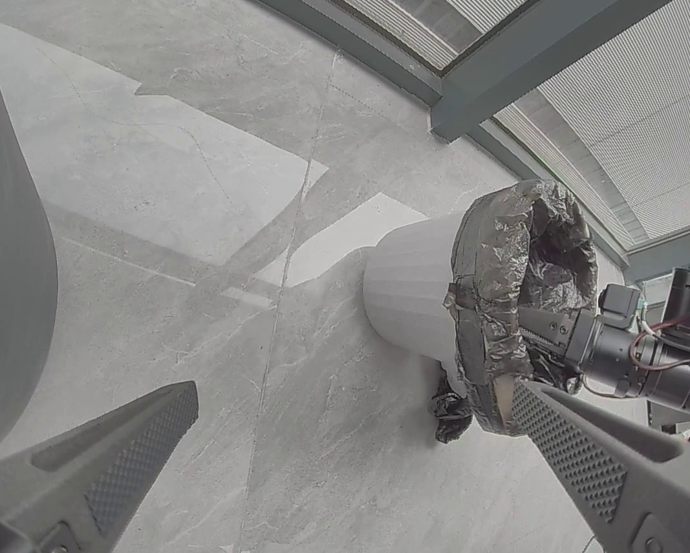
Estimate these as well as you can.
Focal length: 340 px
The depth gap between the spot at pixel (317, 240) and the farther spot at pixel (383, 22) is 120 millimetres.
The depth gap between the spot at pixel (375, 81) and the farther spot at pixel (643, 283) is 836 millimetres.
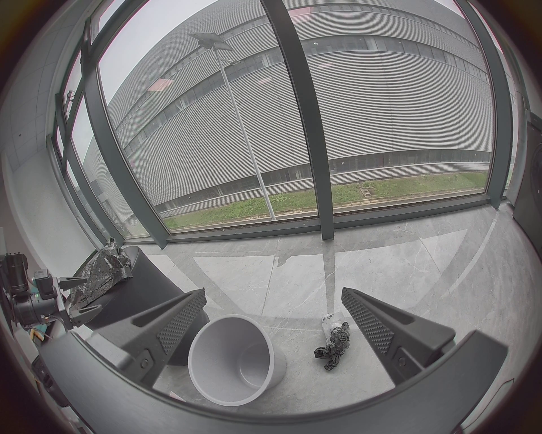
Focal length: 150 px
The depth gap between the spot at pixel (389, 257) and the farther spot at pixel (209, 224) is 574 millimetres.
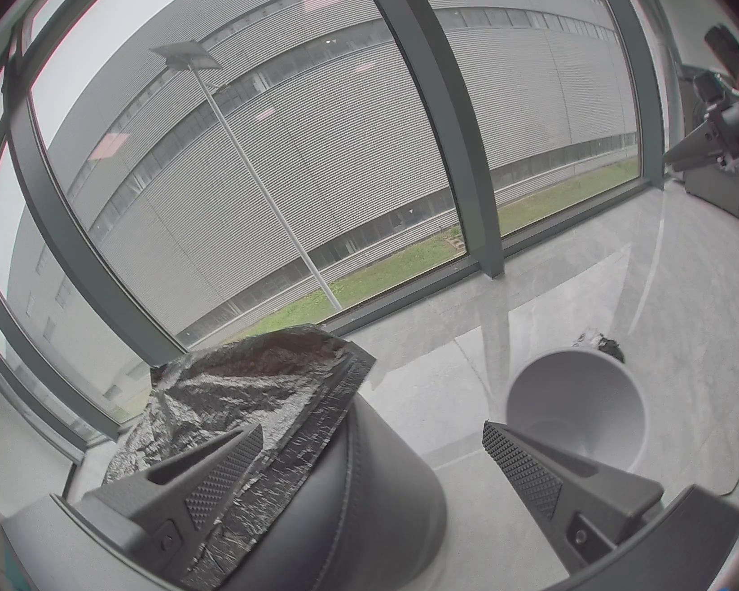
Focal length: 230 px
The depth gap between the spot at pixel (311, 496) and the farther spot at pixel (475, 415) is 397 millimetres.
